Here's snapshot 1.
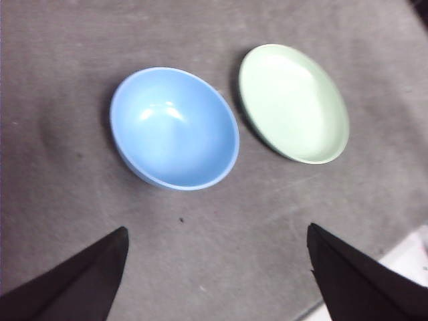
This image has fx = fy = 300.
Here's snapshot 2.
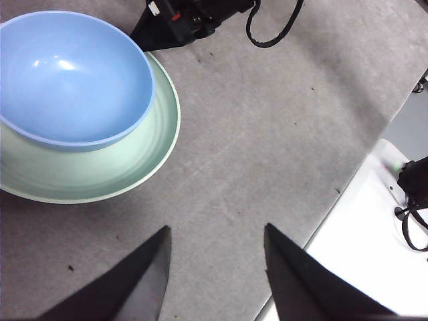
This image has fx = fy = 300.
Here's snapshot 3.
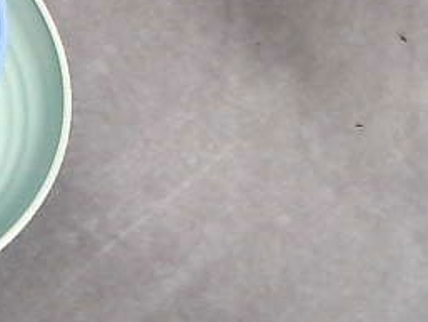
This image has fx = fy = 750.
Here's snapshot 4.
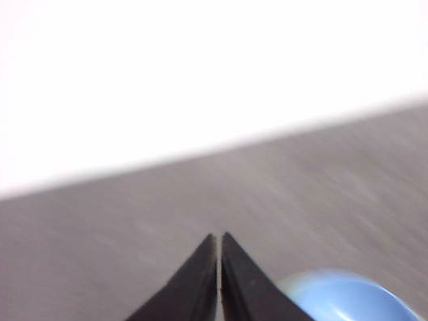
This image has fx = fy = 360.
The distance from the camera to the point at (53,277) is 0.521 m.
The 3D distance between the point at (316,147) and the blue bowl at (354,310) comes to 0.472 m.
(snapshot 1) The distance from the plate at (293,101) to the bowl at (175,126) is 0.222 m.
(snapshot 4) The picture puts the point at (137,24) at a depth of 0.643 m.
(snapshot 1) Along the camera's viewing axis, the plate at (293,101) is 0.490 m out.
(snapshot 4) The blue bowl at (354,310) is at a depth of 0.427 m.
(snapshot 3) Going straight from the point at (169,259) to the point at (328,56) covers 0.171 m.
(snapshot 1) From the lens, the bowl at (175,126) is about 0.362 m away.
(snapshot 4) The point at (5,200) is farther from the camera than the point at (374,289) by 0.258 m.
